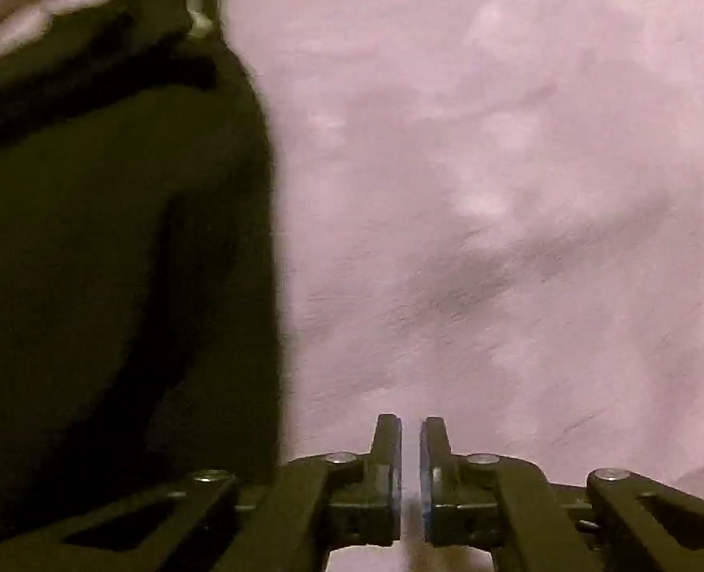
The spot at pixel (322, 250) is how far from the camera? Roughly is fine. Reply in plain English.
Around 226 mm.
Please tell me the depth of the spot at pixel (444, 496) as seen from the camera. Roughly is fine. Reply in plain English.
Estimated at 90 mm.
In this photo, does the spot at pixel (338, 206) lie less than 100 mm from the point the shot was taken from? (yes/no)
no
depth check: the spot at pixel (627, 428) beyond the spot at pixel (196, 223)? (yes/no)
no
what is distance of the spot at pixel (425, 112) to the camera
Roughly is fine. Reply in plain English.
The spot at pixel (425, 112) sits about 275 mm away.
